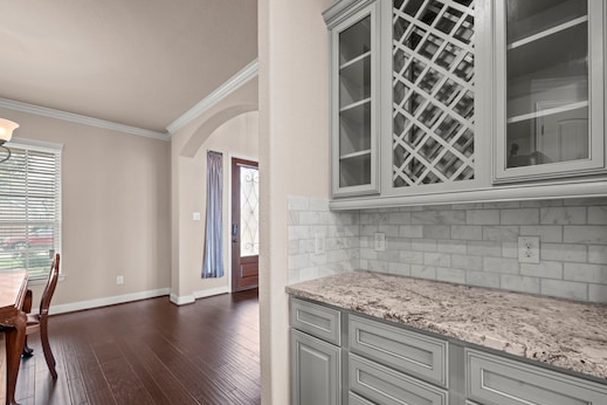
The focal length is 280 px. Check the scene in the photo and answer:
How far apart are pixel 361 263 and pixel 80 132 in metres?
4.64

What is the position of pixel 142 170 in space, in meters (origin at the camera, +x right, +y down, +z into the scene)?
(-2.60, -0.50, 4.97)

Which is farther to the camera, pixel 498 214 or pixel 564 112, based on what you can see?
pixel 498 214

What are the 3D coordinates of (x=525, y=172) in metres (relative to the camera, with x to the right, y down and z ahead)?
(0.83, -0.11, 0.98)

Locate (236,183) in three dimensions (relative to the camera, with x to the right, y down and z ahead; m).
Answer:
(-1.14, -0.32, 5.19)

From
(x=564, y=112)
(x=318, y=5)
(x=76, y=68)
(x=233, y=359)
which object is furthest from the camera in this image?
(x=76, y=68)

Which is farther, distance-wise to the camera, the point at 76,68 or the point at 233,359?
the point at 76,68

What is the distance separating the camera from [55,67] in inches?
124

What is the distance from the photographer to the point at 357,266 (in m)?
1.90

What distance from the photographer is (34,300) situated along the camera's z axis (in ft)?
13.4

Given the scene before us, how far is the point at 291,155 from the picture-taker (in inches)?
61.9

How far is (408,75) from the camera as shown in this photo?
1.41 meters

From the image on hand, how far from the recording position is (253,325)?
3451 mm

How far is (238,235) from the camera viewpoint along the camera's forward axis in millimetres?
5184

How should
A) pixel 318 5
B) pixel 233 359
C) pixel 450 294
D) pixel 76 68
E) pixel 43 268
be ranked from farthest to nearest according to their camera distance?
1. pixel 43 268
2. pixel 76 68
3. pixel 233 359
4. pixel 318 5
5. pixel 450 294

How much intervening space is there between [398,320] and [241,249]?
4498mm

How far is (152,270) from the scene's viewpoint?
4.98m

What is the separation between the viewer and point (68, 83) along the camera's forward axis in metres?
3.51

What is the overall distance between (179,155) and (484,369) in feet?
15.5

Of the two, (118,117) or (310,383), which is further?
(118,117)

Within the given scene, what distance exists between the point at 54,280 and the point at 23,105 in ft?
9.48

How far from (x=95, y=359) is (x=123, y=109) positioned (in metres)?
3.13

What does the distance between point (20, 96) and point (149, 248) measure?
2.48m
